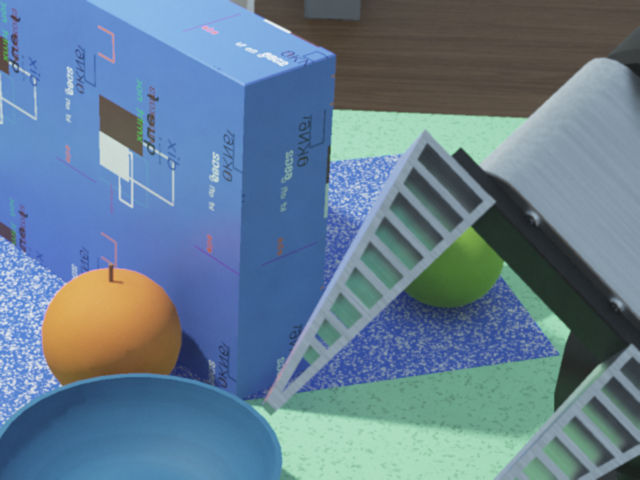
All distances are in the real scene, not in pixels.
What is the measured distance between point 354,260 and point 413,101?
272.0 cm

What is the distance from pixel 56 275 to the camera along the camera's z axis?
3.570 feet

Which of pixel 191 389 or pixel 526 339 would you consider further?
pixel 526 339

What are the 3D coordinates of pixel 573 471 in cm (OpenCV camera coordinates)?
(7.0, 6.4, 52.1)

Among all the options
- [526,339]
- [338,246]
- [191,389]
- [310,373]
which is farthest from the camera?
[338,246]

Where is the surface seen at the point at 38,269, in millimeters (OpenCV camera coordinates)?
(-163, 17, 1093)

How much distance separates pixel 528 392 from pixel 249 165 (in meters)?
0.21

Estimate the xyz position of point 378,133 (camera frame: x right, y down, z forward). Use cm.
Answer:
(3.9, -7.1, 126.4)

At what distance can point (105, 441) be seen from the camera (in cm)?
93.4

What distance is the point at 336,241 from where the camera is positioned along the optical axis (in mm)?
1136

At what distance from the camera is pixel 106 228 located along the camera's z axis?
102.9 cm

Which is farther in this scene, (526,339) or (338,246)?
(338,246)

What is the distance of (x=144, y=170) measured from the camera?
0.98 metres

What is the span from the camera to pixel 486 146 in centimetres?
125.4

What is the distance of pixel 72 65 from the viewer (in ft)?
3.29

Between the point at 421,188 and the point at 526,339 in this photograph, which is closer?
the point at 421,188

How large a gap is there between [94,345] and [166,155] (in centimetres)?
10.4

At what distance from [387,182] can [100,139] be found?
485 mm

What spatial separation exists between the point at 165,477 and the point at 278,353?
10.5cm

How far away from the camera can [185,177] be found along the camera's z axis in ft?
3.13

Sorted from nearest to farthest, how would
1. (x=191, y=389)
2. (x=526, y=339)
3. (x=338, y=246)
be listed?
(x=191, y=389) → (x=526, y=339) → (x=338, y=246)

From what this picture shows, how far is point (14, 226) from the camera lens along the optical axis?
1.11m
